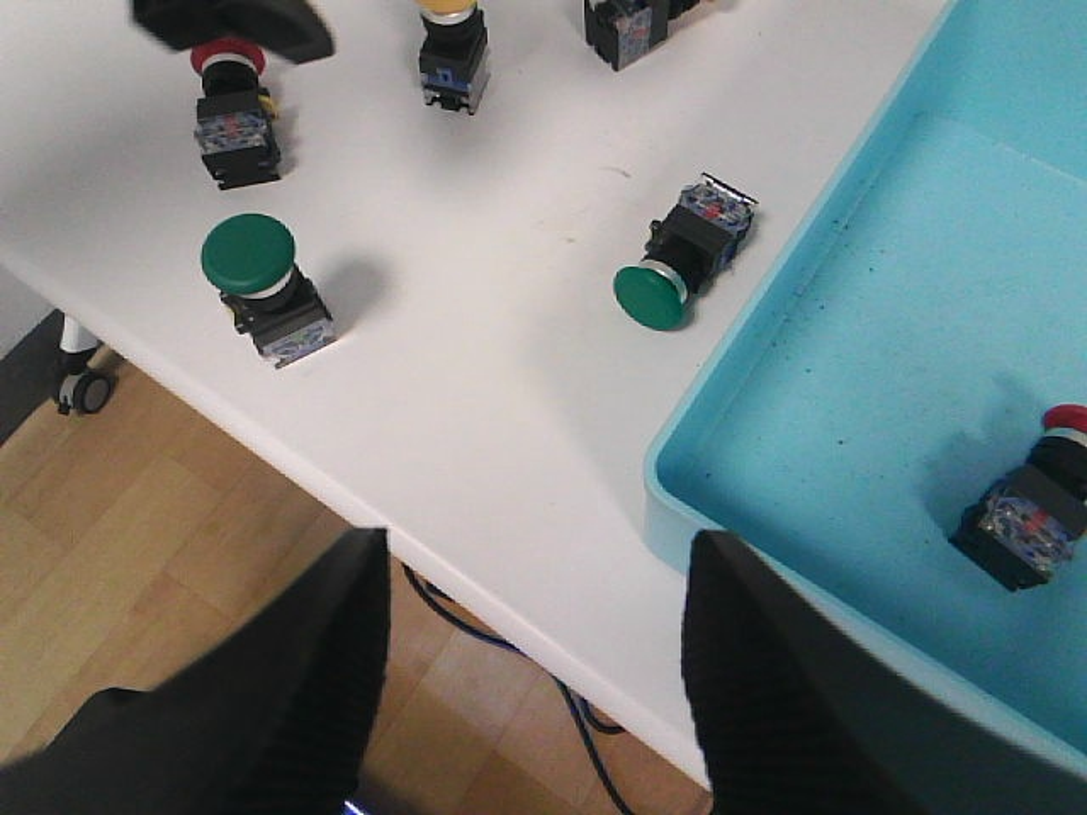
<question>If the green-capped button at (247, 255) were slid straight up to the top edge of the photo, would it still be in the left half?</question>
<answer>Yes</answer>
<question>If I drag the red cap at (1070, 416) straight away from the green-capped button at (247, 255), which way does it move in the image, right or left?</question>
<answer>Right</answer>
